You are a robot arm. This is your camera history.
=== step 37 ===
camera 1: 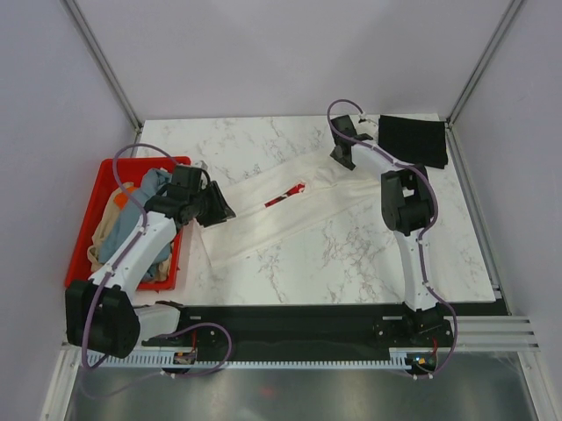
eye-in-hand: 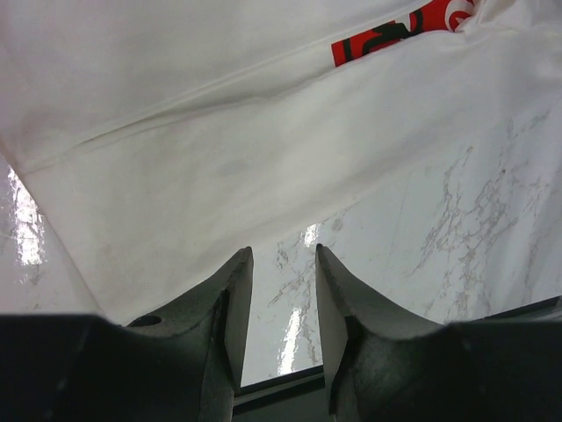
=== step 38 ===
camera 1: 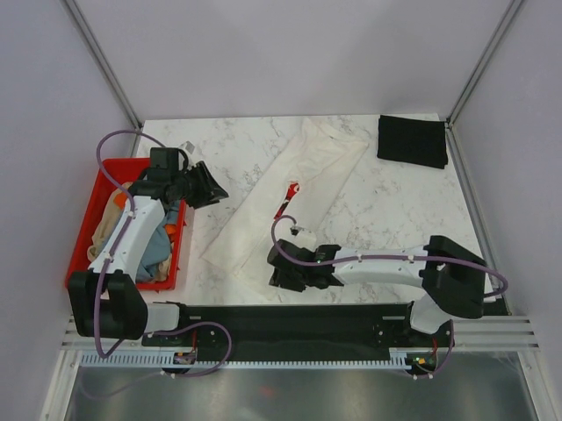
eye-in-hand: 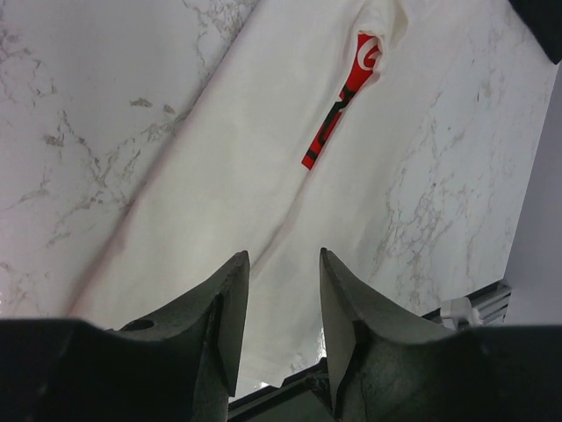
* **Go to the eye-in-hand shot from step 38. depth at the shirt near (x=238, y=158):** 305 millimeters
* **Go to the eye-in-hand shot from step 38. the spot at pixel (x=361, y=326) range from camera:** 70 millimeters
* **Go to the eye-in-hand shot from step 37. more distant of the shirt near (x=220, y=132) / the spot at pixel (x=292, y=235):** The spot at pixel (x=292, y=235)
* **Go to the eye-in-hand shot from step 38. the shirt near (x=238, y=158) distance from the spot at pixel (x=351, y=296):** 233 millimeters
